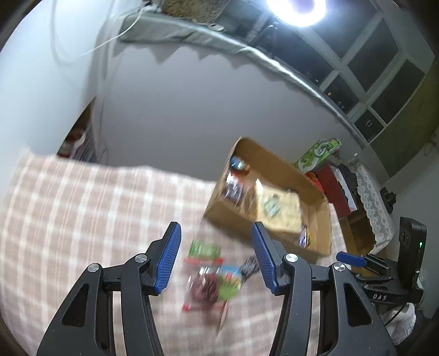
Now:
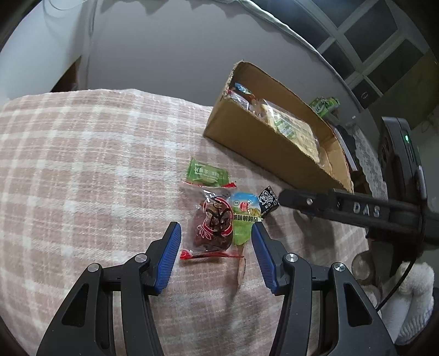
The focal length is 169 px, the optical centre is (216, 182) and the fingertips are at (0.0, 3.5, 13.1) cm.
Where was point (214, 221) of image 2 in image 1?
[206, 287]
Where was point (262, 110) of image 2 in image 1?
[253, 192]
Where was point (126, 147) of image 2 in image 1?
[144, 229]
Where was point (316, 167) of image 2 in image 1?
[293, 244]
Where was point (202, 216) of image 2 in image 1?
[198, 283]
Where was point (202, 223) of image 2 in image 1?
[198, 287]
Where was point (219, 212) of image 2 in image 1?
[209, 282]
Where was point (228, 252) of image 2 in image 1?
[214, 306]
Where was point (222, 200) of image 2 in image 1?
[212, 273]
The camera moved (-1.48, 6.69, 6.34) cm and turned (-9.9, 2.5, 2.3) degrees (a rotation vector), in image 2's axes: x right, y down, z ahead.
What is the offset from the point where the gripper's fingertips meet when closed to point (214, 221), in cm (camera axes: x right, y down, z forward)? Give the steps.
Same point in image 1: (206, 287)
Lens distortion: too large to triangulate
Estimated depth ~ 12.6 cm
Right of the camera = (x - centre x) * depth / focal length = (214 - 216) * 12.6 / 169 = -0.1 cm
Down from the camera = (y - centre y) * depth / focal length = (221 - 182) * 12.6 / 169 = 2.9 cm
From the fingertips = (right, down, depth) - fingertips = (-0.1, 2.9, 12.6) - (0.0, 3.5, 13.1) = (-0.1, -0.6, -0.5) cm
Between the fingers? yes
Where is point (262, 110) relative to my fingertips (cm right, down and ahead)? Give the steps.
Same point in image 1: (253, 192)
Lens distortion: too large to triangulate
Estimated depth ~ 21.8 cm
Right of the camera ~ 6.5 cm
Down from the camera ~ -10.2 cm
From the fingertips = (right, down, depth) - fingertips = (6.5, -10.2, 21.8) - (0.0, 3.5, 13.1) = (6.5, -13.7, 8.7) cm
Between the fingers? no
